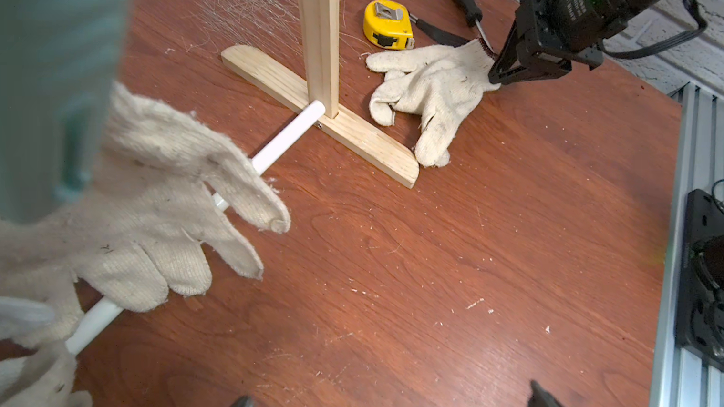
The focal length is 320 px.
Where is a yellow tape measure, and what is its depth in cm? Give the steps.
Location: (386, 24)
Edge pixels: (388, 0), (388, 48)
Size in the image = 48 - 0 = 48 px
Physical size: about 5.8 cm
Depth = focal length * physical size / size in the image = 320 * 5.8 / 48 = 38.7 cm
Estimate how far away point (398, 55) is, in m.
0.376
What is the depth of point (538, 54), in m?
0.314
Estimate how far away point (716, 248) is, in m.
0.339
